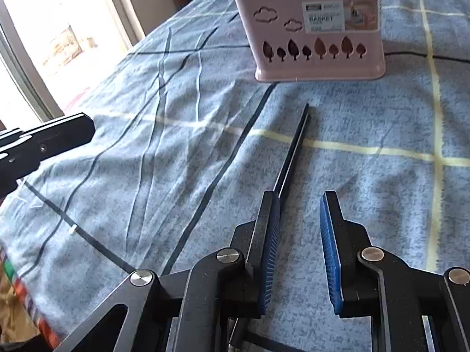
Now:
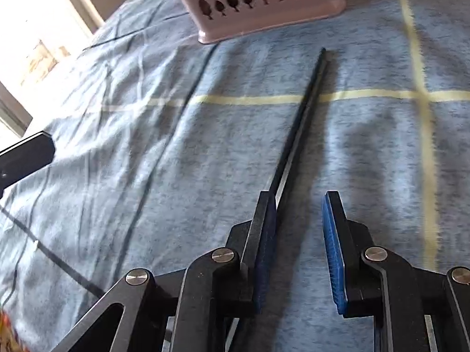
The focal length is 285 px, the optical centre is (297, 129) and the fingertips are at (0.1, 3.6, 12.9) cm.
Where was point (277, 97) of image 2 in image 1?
[326, 143]
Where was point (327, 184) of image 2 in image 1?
[361, 215]
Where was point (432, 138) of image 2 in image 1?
[441, 193]
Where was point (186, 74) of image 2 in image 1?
[244, 107]
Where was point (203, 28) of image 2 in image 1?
[262, 67]
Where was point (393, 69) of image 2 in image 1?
[419, 135]
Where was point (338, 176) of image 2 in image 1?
[370, 212]
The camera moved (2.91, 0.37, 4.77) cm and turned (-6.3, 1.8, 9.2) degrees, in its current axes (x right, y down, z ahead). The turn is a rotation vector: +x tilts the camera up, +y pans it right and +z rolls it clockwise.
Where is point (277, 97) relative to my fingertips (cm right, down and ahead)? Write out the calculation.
In image 1: (326, 143)
Lens distortion: small
With the camera's turn undone = (326, 143) rotated by (6.3, -1.8, -9.2) degrees = (316, 108)
Disparity in x = 316 - 277 = 39 px
Pixels from centre = 316 - 297 = 19 px
Depth = (focal length × move right - pixels from centre × move ahead) / disparity = (285 × 2.91 - 19 × 4.77) / 39 = (829.35 - 90.63) / 39 = 738.72 / 39 = 18.9 cm
Right of the camera = (x - centre x) × depth / focal length = (277 - 297) × 18.9 / 285 = -1.3 cm
Down from the camera = (y - centre y) × depth / focal length = (97 - 129) × 18.9 / 285 = -2.1 cm
From the fingertips = (right, down, depth) - fingertips = (-1.3, -2.1, 18.9) - (0.1, 3.6, 12.9) = (-1.4, -5.7, 6.0) cm
If I closed now, would that point be between the fingertips? no
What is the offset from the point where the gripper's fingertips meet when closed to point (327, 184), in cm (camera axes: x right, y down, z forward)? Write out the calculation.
In image 1: (361, 215)
Lens distortion: too large to triangulate
Depth ≈ 14.0 cm
Right of the camera = (x - centre x) × depth / focal length = (327 - 297) × 14.0 / 285 = 1.5 cm
Down from the camera = (y - centre y) × depth / focal length = (184 - 129) × 14.0 / 285 = 2.7 cm
From the fingertips = (right, down, depth) - fingertips = (1.5, 2.7, 14.0) - (0.1, 3.6, 12.9) = (1.4, -0.9, 1.1) cm
If I closed now, would that point be between the fingertips? maybe
